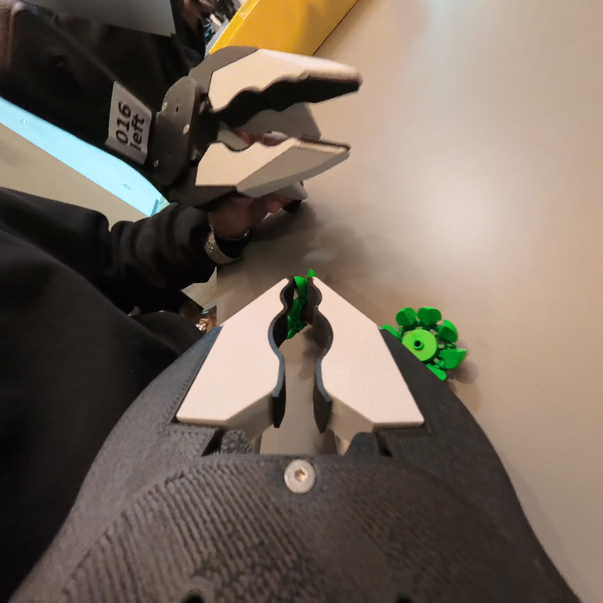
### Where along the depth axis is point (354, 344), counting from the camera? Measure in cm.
Roughly 8.7 centimetres.

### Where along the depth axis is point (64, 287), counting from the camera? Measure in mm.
The camera is 226 millimetres from point (64, 287).

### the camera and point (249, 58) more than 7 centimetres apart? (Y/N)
Y

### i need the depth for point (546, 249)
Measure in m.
That's 0.119 metres.

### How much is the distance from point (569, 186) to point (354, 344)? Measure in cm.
Straight line: 13.8 centimetres.

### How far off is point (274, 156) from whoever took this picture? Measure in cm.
Depth: 12.9 centimetres.

